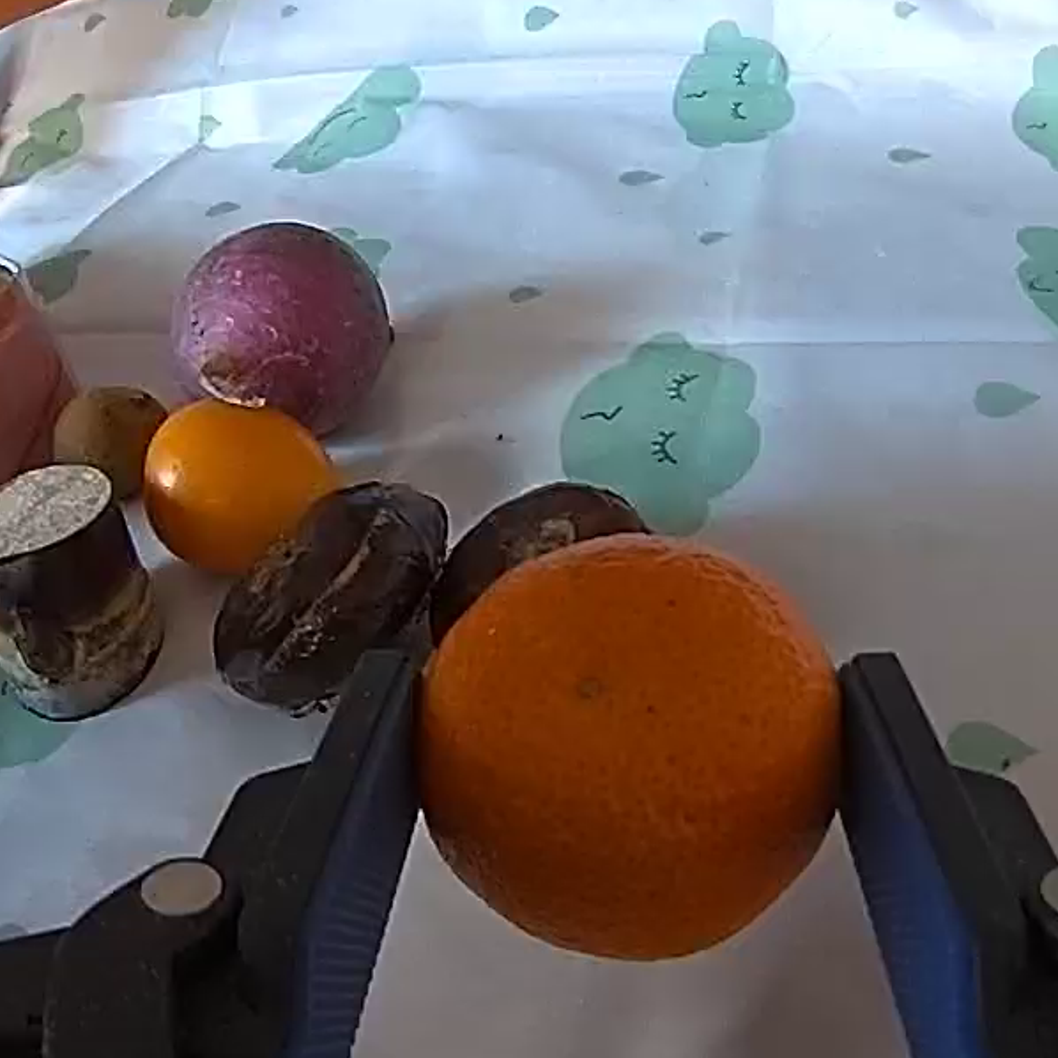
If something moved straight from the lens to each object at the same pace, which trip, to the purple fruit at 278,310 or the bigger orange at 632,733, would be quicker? the bigger orange
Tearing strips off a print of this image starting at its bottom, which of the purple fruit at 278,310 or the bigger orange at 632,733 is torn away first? the bigger orange
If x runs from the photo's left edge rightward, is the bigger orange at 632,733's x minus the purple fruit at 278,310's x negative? no
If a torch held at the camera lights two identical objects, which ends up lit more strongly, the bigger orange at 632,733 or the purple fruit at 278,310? the bigger orange
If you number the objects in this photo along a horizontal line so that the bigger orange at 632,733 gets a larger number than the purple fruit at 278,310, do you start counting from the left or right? left
